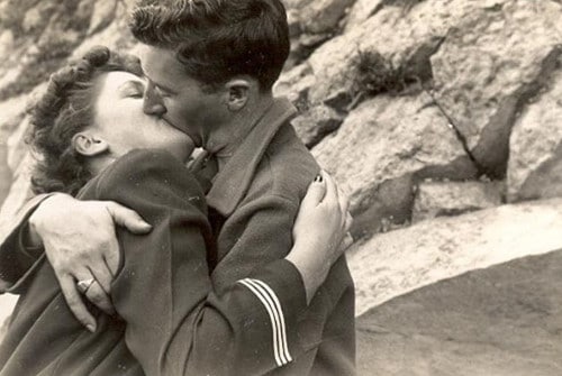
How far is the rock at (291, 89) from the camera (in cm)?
426.2
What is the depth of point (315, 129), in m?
4.078
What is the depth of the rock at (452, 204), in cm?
362.9
